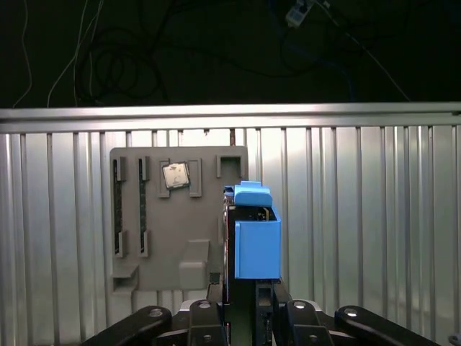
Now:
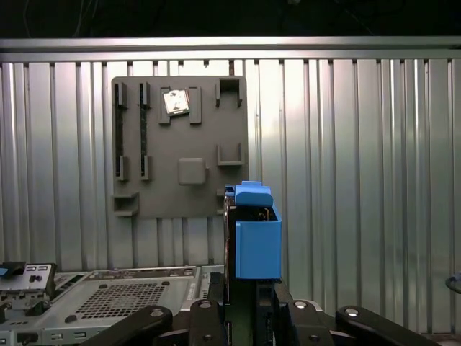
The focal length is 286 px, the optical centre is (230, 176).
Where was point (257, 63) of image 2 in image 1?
[259, 132]
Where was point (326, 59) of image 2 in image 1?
[329, 127]
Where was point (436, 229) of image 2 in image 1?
[441, 297]
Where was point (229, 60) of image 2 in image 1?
[230, 128]
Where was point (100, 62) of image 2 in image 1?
[98, 132]
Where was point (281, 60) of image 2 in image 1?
[283, 128]
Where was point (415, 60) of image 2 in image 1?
[420, 126]
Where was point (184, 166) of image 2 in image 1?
[185, 273]
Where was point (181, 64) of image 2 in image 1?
[180, 133]
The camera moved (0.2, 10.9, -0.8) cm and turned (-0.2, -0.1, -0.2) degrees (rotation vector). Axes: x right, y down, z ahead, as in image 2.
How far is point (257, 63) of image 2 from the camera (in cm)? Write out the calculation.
Match in image 1: (259, 132)
Lens distortion: small
Without the rotation = (259, 132) rotated by (0.2, 0.1, 0.2) degrees = (260, 131)
Shift in y = 131 − 63 = 68 px
Pixels from centre = 131 − 176 = -45 px
Depth = (focal length × move down − pixels from centre × move ahead) / shift = (286 × 10.9 − (-45) × (-0.8)) / 68 = (3117.4 − 36) / 68 = 3081.4 / 68 = 45.3 cm
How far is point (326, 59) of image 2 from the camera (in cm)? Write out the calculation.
Match in image 1: (329, 127)
Lens distortion: small
Without the rotation = (329, 127) rotated by (0.2, 0.1, 0.2) degrees = (330, 126)
Shift in y = 126 − 59 = 67 px
Pixels from centre = 126 − 176 = -50 px
Depth = (focal length × move down − pixels from centre × move ahead) / shift = (286 × 10.9 − (-50) × (-0.8)) / 67 = (3117.4 − 40) / 67 = 3077.4 / 67 = 45.9 cm
